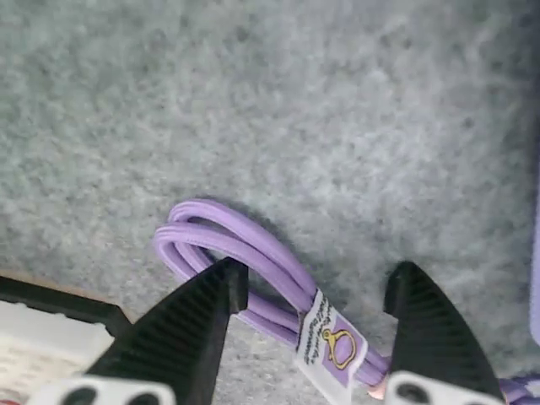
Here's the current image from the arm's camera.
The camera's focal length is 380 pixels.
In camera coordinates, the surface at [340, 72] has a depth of 9.1 cm.
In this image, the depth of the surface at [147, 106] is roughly 10.4 cm.
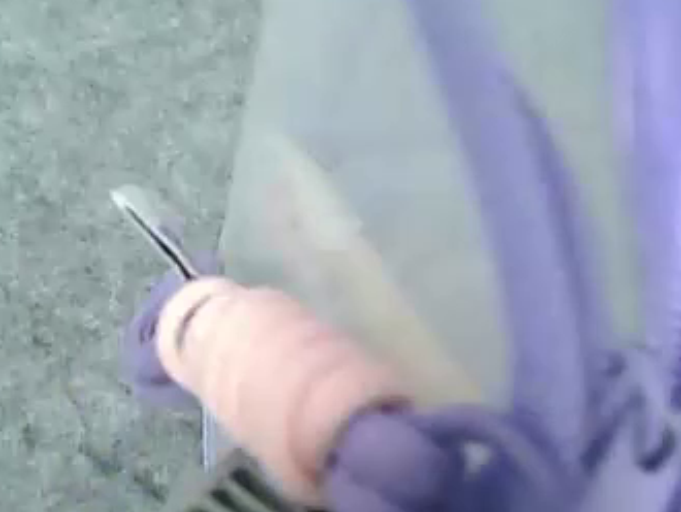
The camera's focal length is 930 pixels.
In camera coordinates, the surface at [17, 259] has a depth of 29.9 cm.
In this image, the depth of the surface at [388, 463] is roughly 9.8 cm.
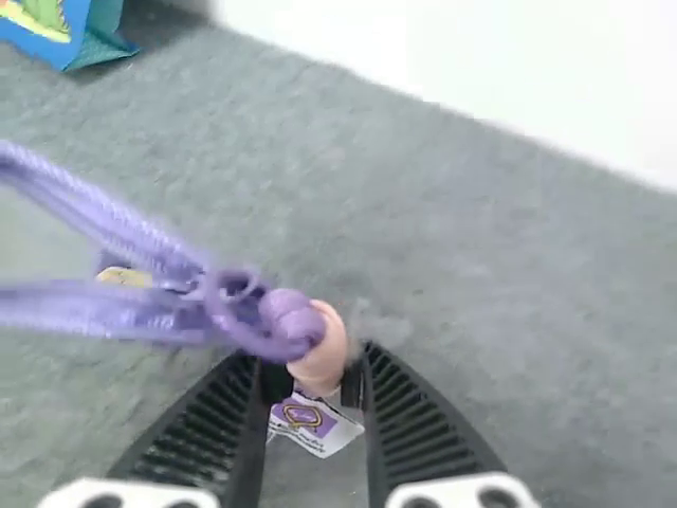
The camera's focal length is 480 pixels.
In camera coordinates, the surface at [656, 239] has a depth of 35.6 cm.
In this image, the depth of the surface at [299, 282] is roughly 32.6 cm.
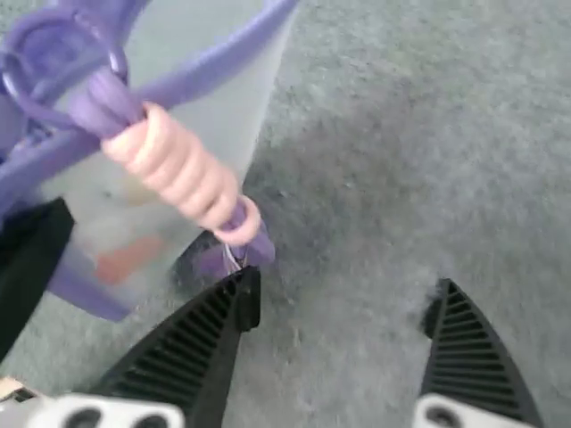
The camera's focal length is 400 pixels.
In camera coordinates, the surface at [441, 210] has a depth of 30.0 cm.
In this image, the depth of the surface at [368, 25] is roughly 34.1 cm.
